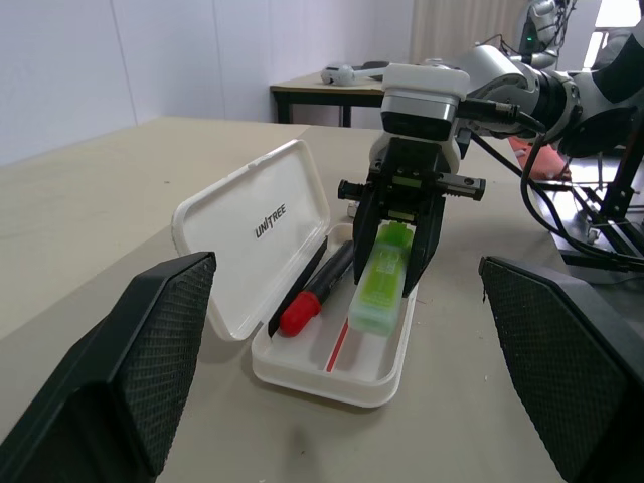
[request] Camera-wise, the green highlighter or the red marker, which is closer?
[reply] green highlighter
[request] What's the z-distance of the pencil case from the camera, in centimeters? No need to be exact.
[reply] 23
